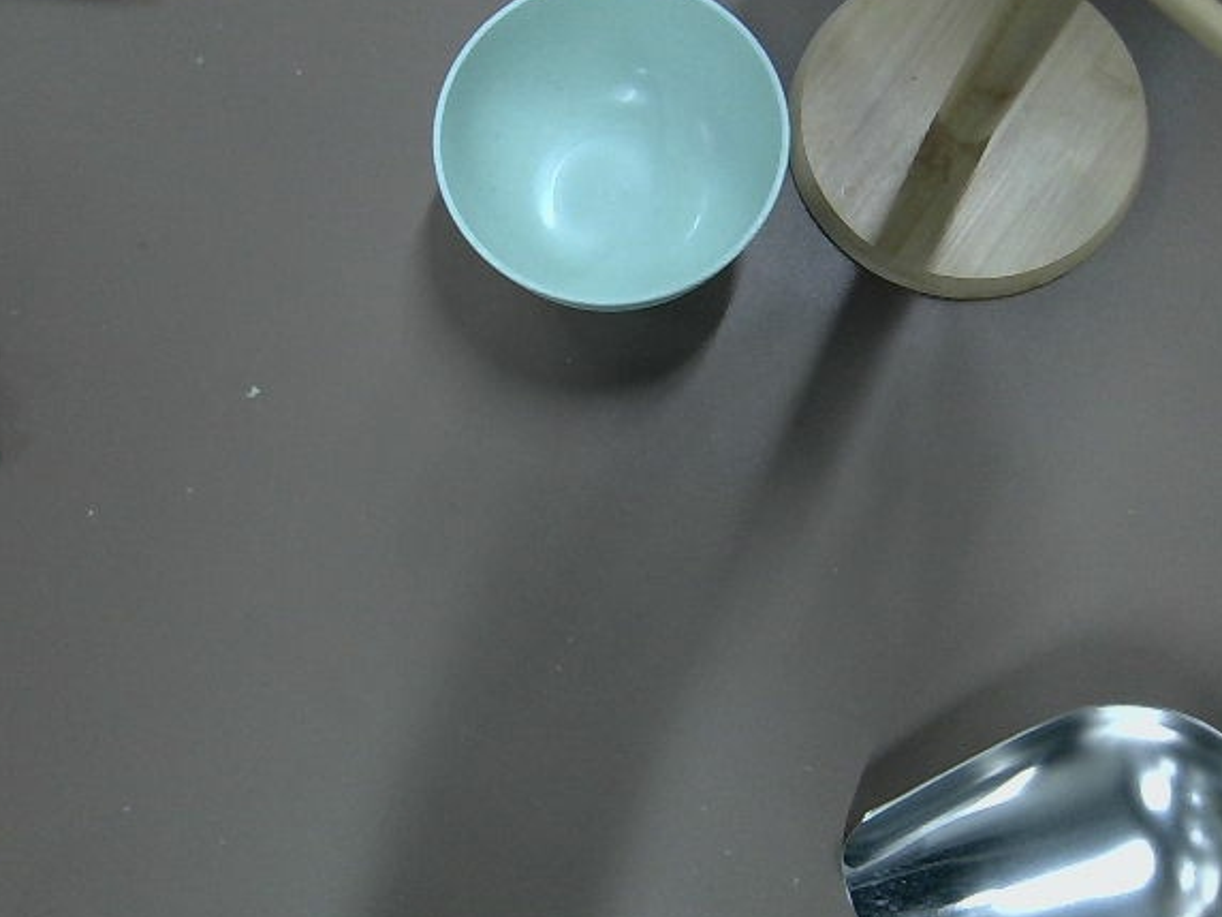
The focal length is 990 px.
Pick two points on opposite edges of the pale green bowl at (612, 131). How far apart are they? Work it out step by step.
Real span ≈ 13.4 cm
Edge pixels: (434, 141), (787, 141)
Span in the image = 787 - 434 = 353 px
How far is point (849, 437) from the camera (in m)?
0.408
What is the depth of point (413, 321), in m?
0.423
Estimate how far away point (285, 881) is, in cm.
38.7
